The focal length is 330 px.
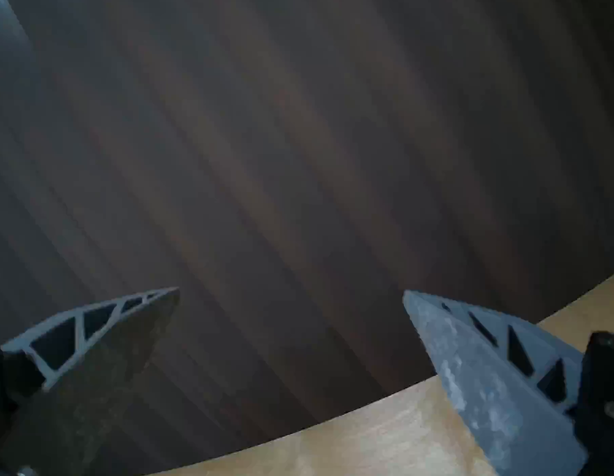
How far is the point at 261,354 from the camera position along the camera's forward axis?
1.066 metres

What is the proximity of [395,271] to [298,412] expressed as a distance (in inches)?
25.00

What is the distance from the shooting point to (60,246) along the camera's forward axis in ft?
3.198

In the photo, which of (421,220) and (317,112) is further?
(421,220)

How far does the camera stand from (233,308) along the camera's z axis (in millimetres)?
1008

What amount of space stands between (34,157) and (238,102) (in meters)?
0.685

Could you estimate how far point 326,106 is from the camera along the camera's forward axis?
2.423ft

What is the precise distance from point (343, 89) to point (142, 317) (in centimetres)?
73.7

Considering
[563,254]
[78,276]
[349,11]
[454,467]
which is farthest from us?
[78,276]

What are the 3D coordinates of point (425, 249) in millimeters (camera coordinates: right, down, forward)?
(313, 33, 869)

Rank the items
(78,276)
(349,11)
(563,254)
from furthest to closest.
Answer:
(78,276)
(563,254)
(349,11)

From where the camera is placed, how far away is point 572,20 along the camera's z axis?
2.012 ft

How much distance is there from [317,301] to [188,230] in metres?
0.424

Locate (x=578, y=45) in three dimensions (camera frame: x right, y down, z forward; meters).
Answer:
(0.648, -0.435, 0.634)

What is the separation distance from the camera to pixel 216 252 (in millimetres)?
942

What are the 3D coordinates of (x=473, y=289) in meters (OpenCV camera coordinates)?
(0.460, 0.146, 0.907)

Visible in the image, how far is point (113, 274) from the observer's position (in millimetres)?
999

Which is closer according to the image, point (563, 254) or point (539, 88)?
point (539, 88)

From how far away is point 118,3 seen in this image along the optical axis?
2.270 ft

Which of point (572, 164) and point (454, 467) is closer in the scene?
point (454, 467)

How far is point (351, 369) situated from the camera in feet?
3.482

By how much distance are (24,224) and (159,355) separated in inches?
25.01

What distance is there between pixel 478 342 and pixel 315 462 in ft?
1.296
